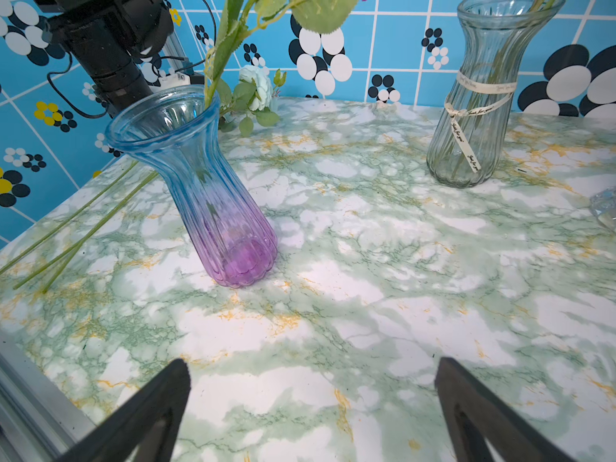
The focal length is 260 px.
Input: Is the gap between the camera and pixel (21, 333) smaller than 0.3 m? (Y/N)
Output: N.
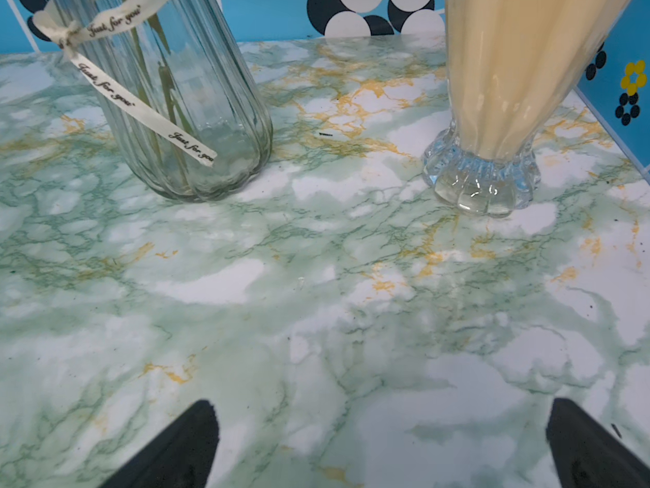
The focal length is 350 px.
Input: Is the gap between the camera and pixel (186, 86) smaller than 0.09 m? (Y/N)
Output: N.
